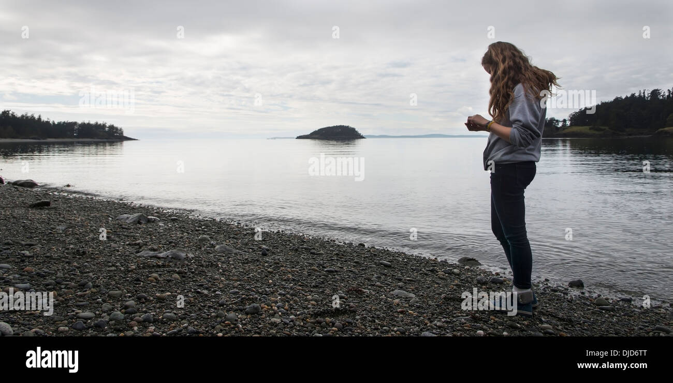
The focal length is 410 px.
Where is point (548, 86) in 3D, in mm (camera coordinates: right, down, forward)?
(2507, -1246, 4836)

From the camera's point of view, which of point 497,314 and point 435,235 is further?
point 435,235

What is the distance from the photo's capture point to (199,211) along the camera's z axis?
17.0m

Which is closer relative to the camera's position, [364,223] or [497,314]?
[497,314]

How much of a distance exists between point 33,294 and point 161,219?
806cm

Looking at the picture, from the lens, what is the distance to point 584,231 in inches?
509

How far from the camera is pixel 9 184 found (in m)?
23.4

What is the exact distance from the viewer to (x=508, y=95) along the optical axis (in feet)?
16.1

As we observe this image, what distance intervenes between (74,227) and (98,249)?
296 cm

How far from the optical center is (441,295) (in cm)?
680

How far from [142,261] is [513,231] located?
6.47 meters

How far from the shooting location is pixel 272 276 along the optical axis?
7391mm

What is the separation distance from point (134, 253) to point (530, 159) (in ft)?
24.6

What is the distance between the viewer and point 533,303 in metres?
5.59

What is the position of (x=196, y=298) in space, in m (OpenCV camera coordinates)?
(-2.03, 1.56, 5.95)

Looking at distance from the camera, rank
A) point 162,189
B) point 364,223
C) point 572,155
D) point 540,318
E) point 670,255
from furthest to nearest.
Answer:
point 572,155
point 162,189
point 364,223
point 670,255
point 540,318

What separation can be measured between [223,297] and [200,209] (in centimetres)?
1227

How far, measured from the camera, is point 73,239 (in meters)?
9.30

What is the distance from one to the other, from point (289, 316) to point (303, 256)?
3.76 meters

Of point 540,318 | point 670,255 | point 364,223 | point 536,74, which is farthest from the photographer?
point 364,223

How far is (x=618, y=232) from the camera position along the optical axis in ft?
42.0

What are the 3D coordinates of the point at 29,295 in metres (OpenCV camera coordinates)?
(-4.28, 1.45, 5.70)
